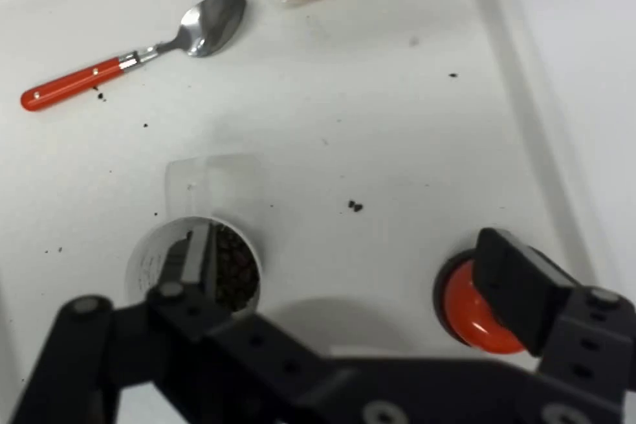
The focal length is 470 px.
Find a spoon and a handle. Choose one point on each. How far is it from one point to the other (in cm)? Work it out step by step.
Spoon: pixel (211, 20), depth ≈ 35.3 cm
Handle: pixel (59, 89), depth ≈ 36.9 cm
Offset across the image ≈ 12.9 cm
Depth offset = 36.9 - 35.3 = 1.6 cm
Distance = √(offset across the image² + depth offset²) = √(12.9² + 1.6²) = 13.0 cm
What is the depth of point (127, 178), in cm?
37.3
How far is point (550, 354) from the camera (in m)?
0.089
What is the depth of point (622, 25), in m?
0.346
